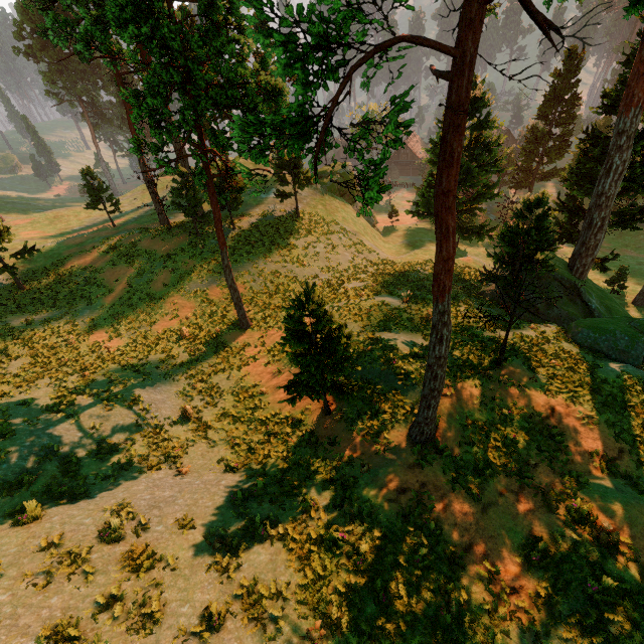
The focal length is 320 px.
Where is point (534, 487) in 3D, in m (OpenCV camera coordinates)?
(6.55, 5.10, 9.91)

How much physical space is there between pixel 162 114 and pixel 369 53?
11.4 m

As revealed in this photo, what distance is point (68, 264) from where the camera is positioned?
29.9 m

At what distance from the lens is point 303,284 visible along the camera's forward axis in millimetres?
27078

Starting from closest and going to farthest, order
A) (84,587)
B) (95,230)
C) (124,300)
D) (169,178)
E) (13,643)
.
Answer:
(13,643) → (84,587) → (124,300) → (95,230) → (169,178)

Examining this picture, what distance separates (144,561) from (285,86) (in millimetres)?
17682

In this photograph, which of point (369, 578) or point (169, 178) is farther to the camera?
point (169, 178)

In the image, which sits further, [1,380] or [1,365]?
[1,365]

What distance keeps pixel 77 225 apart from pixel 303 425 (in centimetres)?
4483

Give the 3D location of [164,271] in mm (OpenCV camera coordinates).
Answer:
(-13434, -4335, 27469)

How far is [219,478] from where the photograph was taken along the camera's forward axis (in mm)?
11516

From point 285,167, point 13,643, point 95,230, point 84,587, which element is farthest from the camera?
point 95,230

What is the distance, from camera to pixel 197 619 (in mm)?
6793

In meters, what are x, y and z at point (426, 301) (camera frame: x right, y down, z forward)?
(6.78, -1.34, 20.95)

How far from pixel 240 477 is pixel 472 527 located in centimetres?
764

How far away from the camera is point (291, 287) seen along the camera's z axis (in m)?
26.9

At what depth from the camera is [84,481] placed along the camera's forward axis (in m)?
10.9

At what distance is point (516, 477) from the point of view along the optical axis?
10188 millimetres

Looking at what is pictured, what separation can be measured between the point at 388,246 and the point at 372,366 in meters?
34.5

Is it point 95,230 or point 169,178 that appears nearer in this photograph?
point 95,230

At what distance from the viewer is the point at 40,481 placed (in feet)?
35.7

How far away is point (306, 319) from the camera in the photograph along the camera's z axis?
21625 millimetres

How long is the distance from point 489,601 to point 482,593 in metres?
0.19
